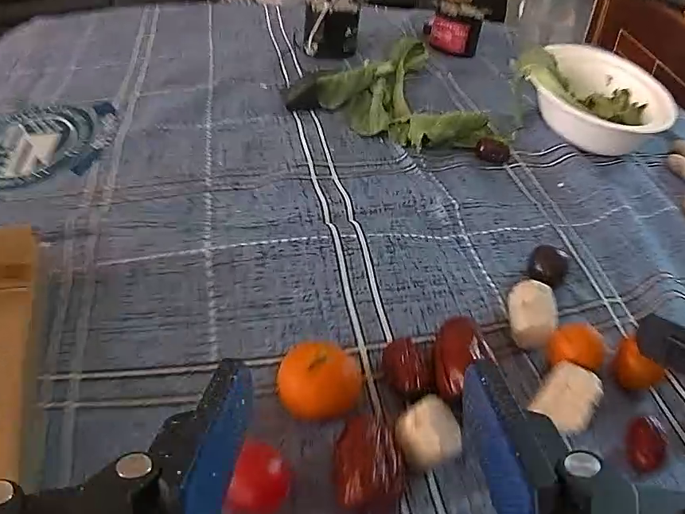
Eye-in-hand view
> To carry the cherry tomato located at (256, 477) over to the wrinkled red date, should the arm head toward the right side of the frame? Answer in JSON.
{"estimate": "yes"}
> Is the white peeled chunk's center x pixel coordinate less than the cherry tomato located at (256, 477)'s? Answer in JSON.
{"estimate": "no"}
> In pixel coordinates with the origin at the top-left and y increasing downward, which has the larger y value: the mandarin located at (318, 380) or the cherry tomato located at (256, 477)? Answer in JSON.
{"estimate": "the cherry tomato"}
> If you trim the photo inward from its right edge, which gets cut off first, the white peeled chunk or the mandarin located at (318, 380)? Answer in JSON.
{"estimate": "the white peeled chunk"}
